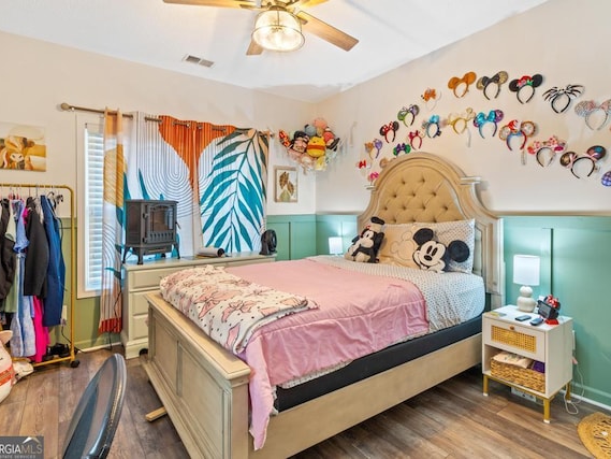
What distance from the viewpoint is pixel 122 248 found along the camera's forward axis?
131 inches

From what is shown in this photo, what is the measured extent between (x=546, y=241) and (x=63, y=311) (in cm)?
386

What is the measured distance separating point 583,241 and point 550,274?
31 centimetres

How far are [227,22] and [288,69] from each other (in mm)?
988

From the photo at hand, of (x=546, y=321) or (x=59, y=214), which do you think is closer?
(x=546, y=321)

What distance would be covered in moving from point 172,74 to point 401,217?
2697mm

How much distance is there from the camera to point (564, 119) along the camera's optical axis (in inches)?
93.3

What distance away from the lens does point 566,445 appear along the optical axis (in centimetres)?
184

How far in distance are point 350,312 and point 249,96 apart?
3175mm

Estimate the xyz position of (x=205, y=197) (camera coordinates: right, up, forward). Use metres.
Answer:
(-1.04, 0.34, 3.79)

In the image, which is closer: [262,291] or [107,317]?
[262,291]

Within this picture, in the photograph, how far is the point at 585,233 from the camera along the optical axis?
226 centimetres

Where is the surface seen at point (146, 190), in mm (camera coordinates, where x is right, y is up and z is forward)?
(-1517, 370, 3485)

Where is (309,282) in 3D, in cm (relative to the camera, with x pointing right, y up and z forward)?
(3, -34, 233)

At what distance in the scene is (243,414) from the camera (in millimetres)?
1453

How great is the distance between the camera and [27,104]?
3.04 metres

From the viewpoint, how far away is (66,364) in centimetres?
299

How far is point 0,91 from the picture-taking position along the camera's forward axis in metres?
2.94

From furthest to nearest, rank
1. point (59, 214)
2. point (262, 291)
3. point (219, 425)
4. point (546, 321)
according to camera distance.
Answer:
point (59, 214) → point (546, 321) → point (262, 291) → point (219, 425)

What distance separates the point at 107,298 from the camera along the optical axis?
10.9 ft

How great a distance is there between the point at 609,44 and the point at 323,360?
258 centimetres

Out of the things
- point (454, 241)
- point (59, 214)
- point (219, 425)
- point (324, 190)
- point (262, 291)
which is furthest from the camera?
point (324, 190)

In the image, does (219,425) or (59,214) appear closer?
(219,425)
